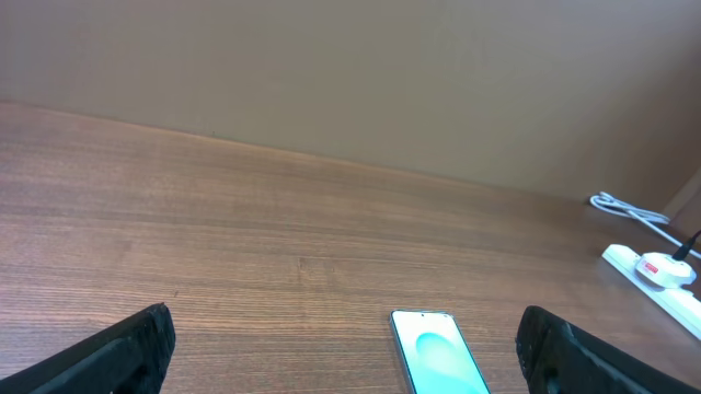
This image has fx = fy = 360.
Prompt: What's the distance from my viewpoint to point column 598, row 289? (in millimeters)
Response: I'd say 506 millimeters.

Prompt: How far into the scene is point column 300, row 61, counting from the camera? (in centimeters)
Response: Somewhere near 54.9 centimeters.

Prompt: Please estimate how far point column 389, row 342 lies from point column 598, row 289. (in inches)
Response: Roughly 14.6 inches in a straight line.

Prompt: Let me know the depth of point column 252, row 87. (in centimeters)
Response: Close to 55.4 centimeters.

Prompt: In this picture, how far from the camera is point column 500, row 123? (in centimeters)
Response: Maybe 67.5 centimeters.

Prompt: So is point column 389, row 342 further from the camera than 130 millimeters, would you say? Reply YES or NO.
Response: YES

